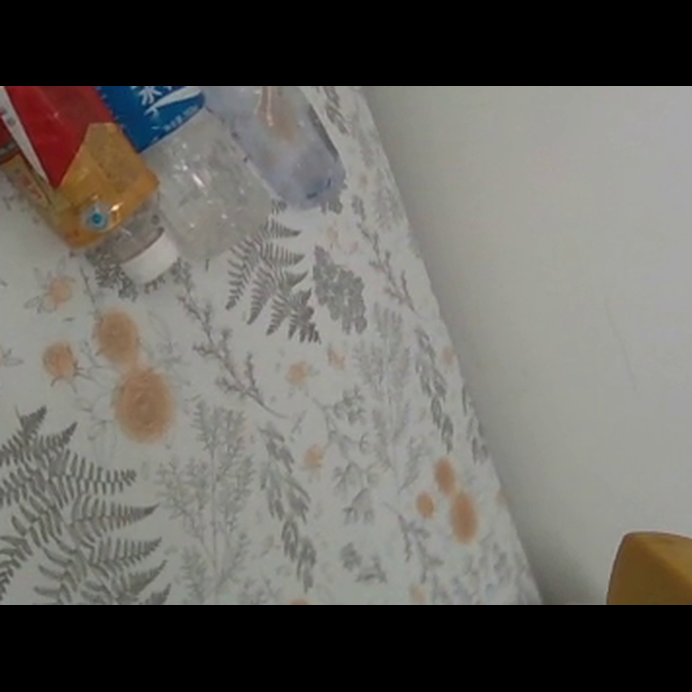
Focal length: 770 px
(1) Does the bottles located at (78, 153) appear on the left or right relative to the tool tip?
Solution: left
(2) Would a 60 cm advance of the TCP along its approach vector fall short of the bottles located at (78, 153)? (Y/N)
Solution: N
